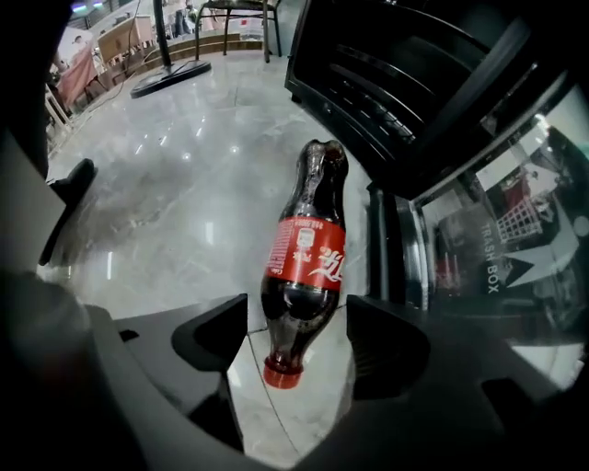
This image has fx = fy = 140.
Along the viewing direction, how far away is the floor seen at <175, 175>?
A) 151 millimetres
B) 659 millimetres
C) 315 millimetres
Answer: A)
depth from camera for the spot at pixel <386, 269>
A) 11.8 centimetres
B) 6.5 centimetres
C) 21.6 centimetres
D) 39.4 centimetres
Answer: A)
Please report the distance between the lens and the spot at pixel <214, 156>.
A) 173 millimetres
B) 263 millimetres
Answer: A)
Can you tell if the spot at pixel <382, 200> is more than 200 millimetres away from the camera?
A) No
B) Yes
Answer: A)
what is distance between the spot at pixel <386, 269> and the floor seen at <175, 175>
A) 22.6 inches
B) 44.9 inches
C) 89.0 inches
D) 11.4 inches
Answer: D)
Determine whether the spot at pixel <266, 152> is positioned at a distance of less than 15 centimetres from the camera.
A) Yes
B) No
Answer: B)
